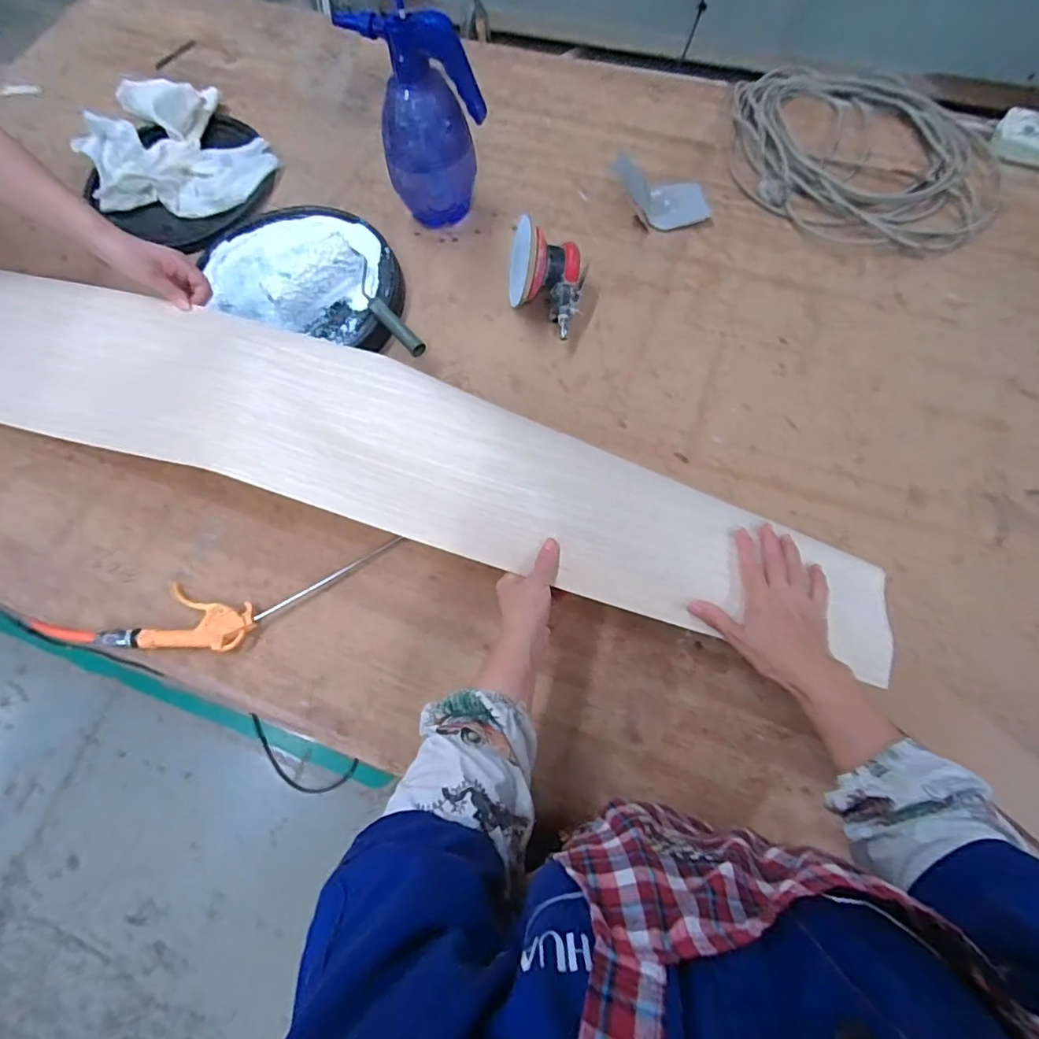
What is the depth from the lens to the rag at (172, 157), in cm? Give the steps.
Edge pixels: (71, 141), (278, 158)
Physical size across the view ≈ 33.6 cm
Size in pixels = √((278 − 71)² + (158 − 141)²) = 208 px
Focal length ≈ 530 px
Distance from the camera = focal length × physical size ÷ size in pixels = 530 × 33.6 ÷ 208 = 85.6 cm
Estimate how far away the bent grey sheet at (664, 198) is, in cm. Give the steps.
Edge pixels: (614, 174), (711, 213)
Physical size across the view ≈ 15.7 cm
Size in pixels = √((711 − 614)² + (213 − 174)²) = 105 px
Distance from the camera = focal length × physical size ÷ size in pixels = 530 × 15.7 ÷ 105 = 79.2 cm
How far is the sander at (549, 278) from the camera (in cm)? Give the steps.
Edge pixels: (525, 214), (565, 340)
Physical size across the view ≈ 18.0 cm
Size in pixels = √((565 − 525)² + (340 − 214)²) = 132 px
Distance from the camera = focal length × physical size ÷ size in pixels = 530 × 18.0 ÷ 132 = 72.3 cm
